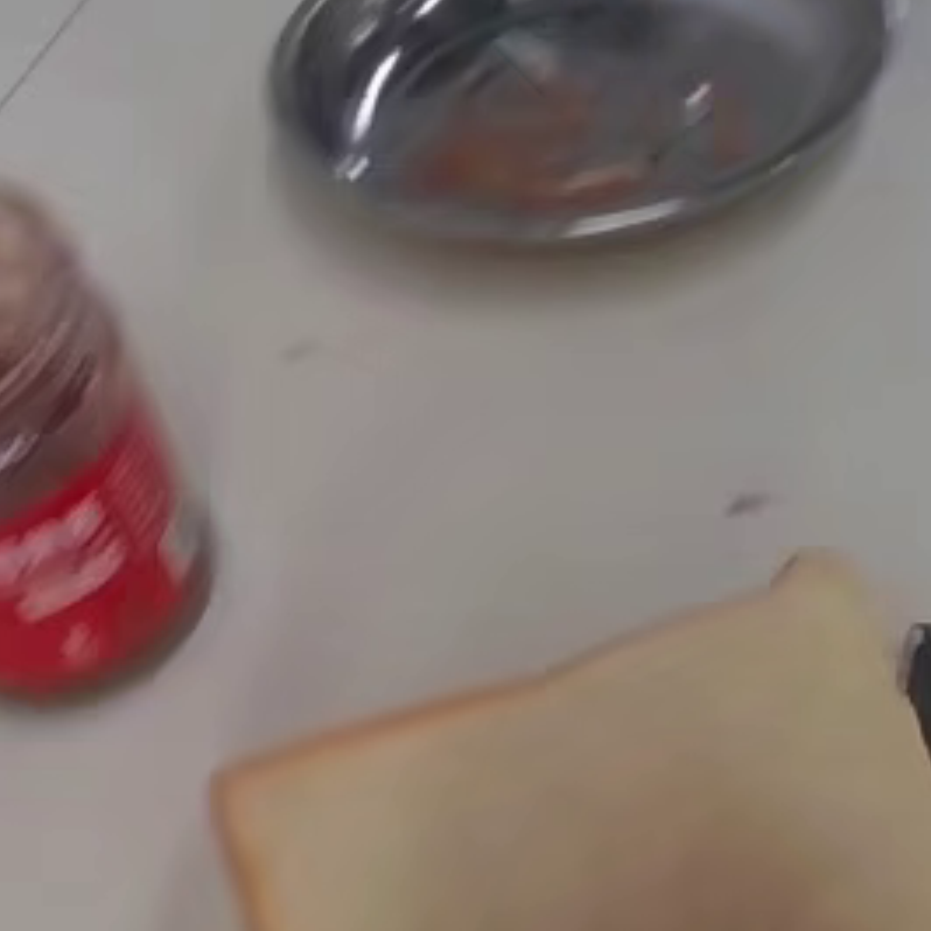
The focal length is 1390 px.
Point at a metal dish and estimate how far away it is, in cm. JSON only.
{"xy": [575, 57], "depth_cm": 33.2}
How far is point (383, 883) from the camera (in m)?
0.205
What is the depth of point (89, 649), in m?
0.236
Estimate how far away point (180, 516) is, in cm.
24.0
